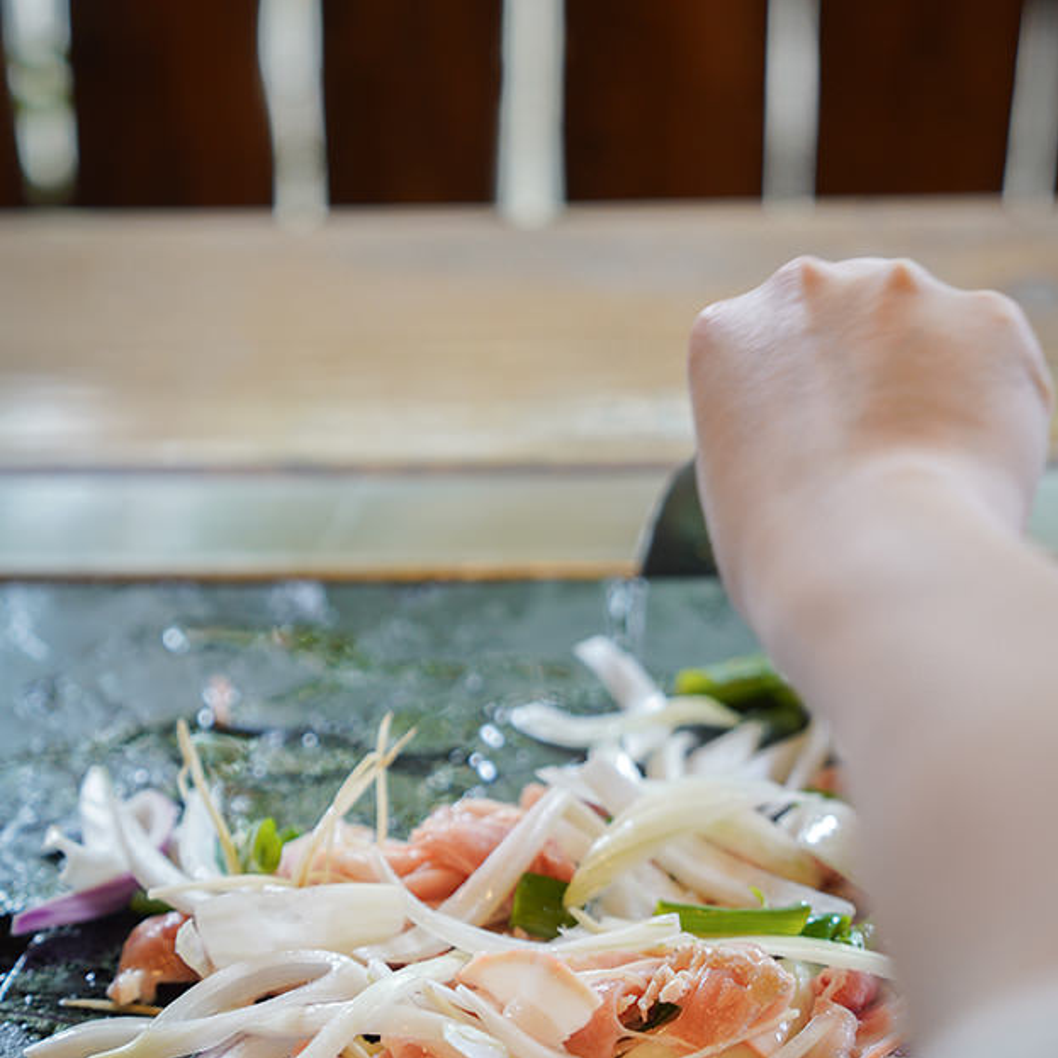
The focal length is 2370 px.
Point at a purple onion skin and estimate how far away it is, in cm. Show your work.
Location: (75, 907)
Opposite edges: (12, 926), (135, 887)
Apparent size = sqrt((135 - 12)^2 + (926 - 887)^2) = 129 px
Actual size ≈ 3.4 cm
Depth = focal length * actual size / apparent size = 2370 * 3.4 / 129 = 62.5 cm
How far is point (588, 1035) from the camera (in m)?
0.548
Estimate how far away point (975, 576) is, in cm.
40.6
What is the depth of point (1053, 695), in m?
0.374
